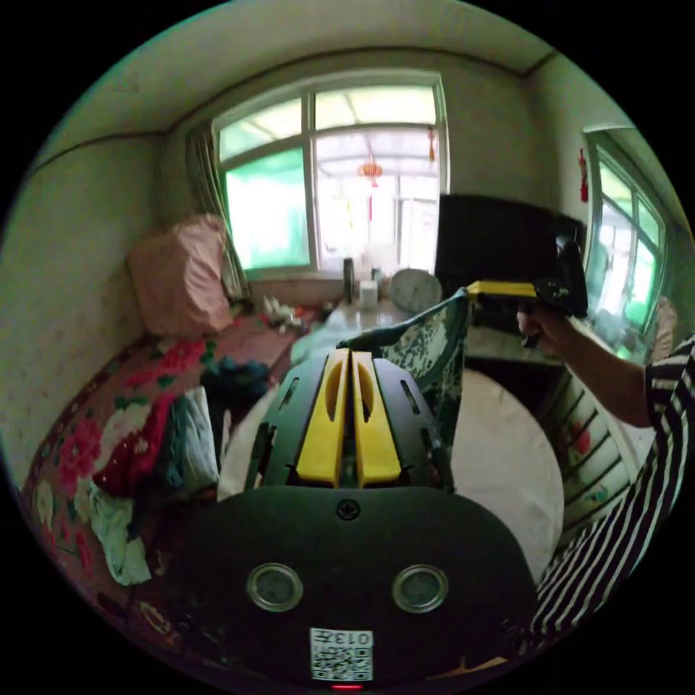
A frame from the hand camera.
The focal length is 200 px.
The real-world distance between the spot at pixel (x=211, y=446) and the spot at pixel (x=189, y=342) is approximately 1.26 m.
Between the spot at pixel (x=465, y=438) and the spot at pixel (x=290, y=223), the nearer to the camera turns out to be the spot at pixel (x=465, y=438).
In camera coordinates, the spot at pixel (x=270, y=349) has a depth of 1.19 m.
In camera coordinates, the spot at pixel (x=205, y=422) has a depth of 0.60 m.
